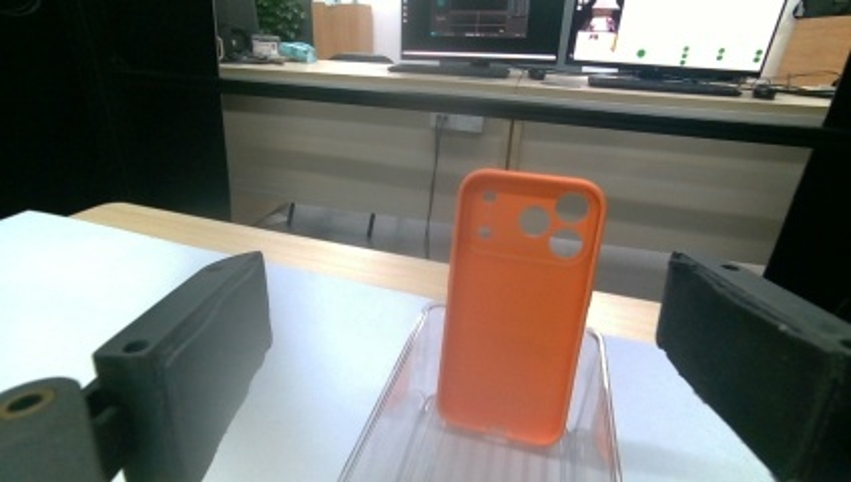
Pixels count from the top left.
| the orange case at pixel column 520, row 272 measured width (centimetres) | 7.6 |
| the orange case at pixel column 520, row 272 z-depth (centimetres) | 23.8 |
